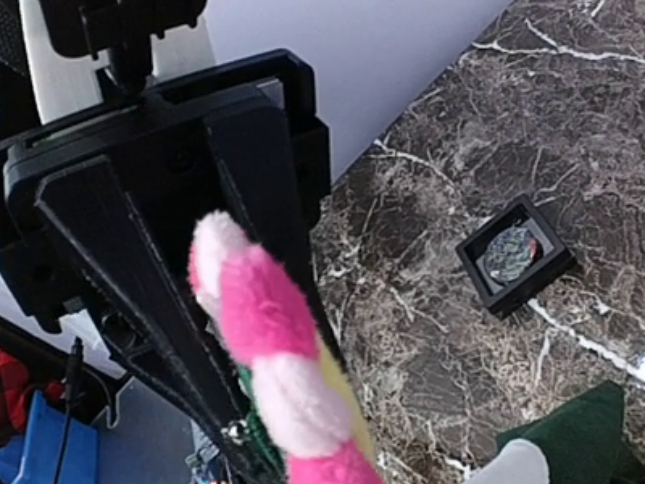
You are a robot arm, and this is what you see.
(1) Find the depth of the spot at (150,296). [millimeters]
Solution: 108 millimeters
(2) which is deeper the spot at (208,102) or the spot at (78,479)
Solution: the spot at (78,479)
(3) Which is the more distant of the spot at (155,23) and the spot at (160,223)?
Solution: the spot at (160,223)
(4) How far back from the lens is the spot at (152,120) in millimeters?
Solution: 128 millimeters
(5) What's the camera's distance to the spot at (432,331) in millimeters?
Solution: 411 millimeters
